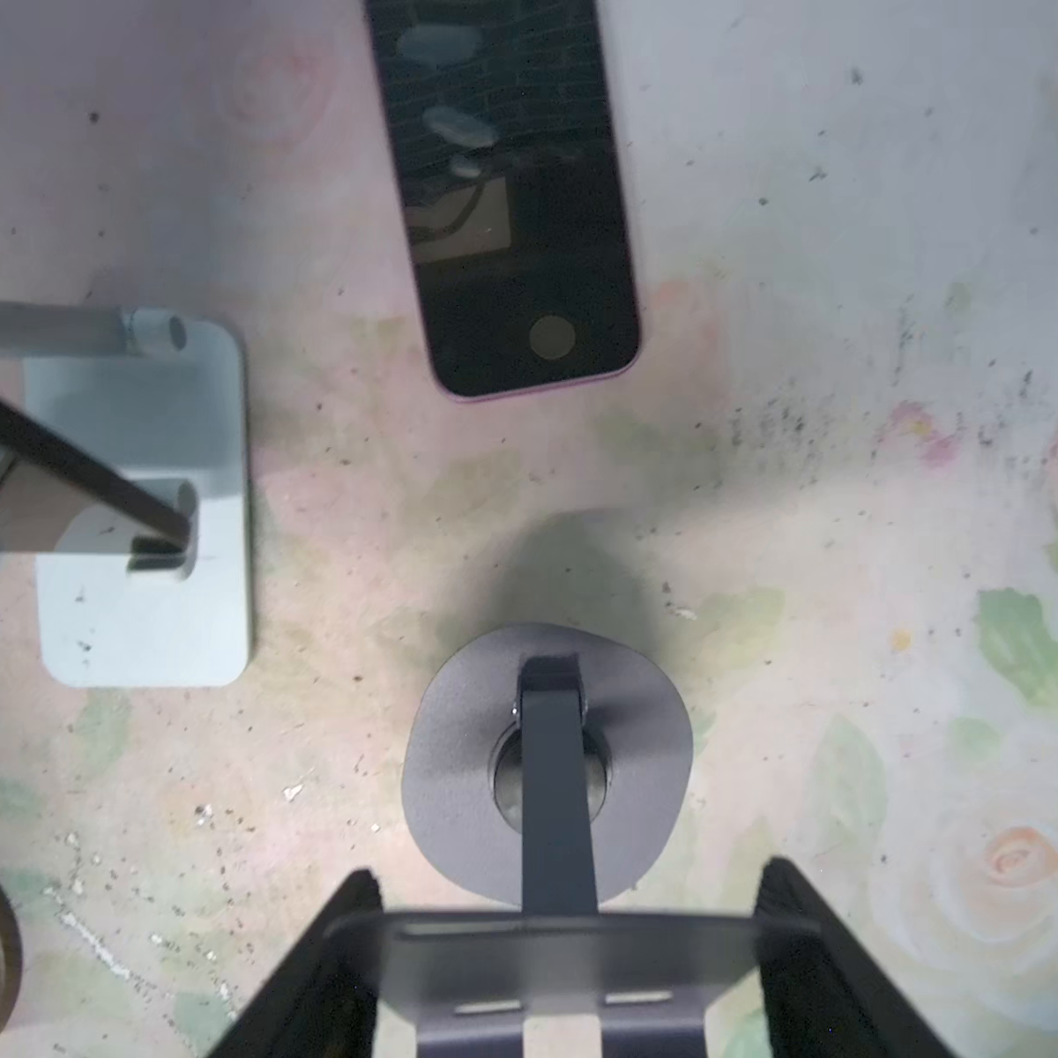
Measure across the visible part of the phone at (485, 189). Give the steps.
Physical span ≈ 7.0 cm
Edges: (401, 202), (619, 169)
Span in pixels = √((619 − 401)² + (202 − 169)²) = 220 px
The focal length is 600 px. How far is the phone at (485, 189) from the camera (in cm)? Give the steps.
Distance = focal length × physical span ÷ span in pixels = 600 × 7.0 ÷ 220 = 19.1 cm
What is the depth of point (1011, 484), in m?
0.216
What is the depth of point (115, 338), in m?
0.169
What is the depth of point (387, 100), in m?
0.186
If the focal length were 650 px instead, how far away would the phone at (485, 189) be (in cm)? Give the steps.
Distance = focal length × physical span ÷ span in pixels = 650 × 7.0 ÷ 220 = 20.7 cm
